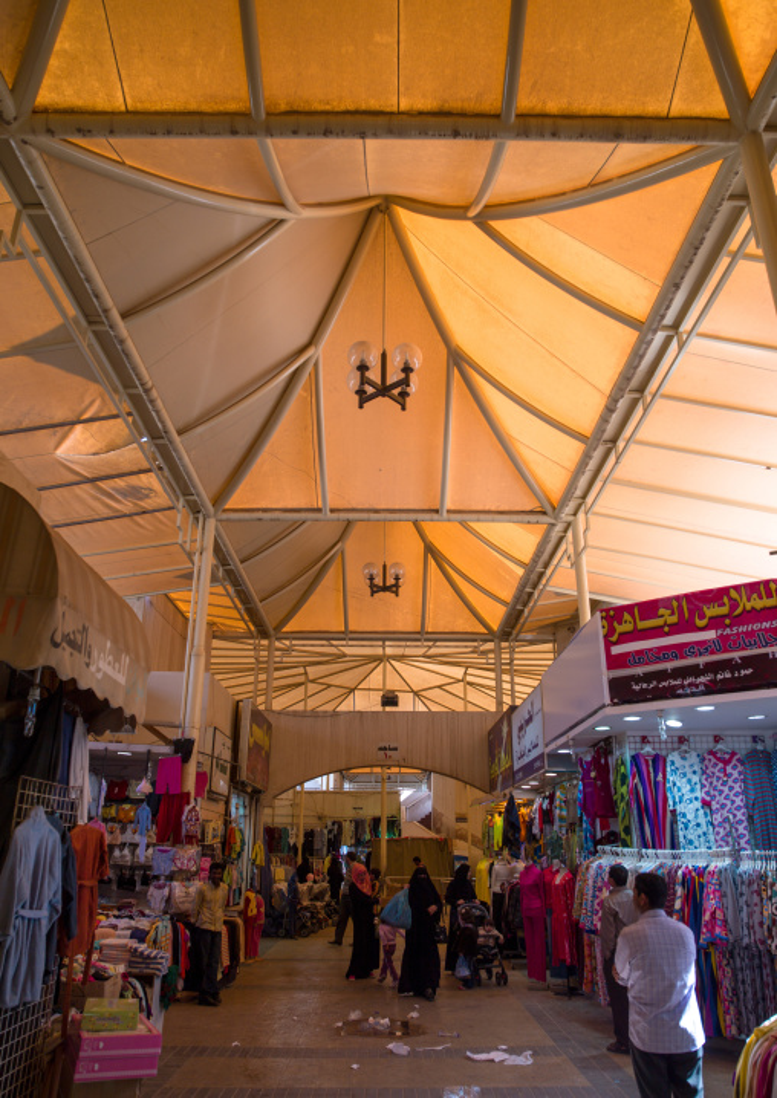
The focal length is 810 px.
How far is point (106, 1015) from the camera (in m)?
5.180
